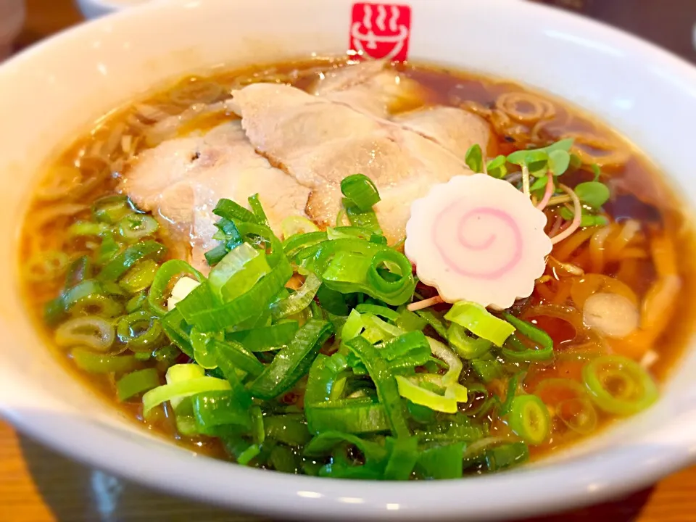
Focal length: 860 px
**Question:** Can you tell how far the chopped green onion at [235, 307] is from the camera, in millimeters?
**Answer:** Around 212 mm.

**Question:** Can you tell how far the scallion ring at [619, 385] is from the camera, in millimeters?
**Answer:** Around 232 mm.

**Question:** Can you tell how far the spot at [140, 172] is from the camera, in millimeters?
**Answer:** Around 281 mm.

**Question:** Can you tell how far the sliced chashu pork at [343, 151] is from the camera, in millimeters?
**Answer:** Around 272 mm.

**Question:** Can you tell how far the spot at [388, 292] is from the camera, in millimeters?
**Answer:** Around 224 mm.

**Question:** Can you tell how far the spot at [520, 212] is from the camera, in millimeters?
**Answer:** Around 251 mm.

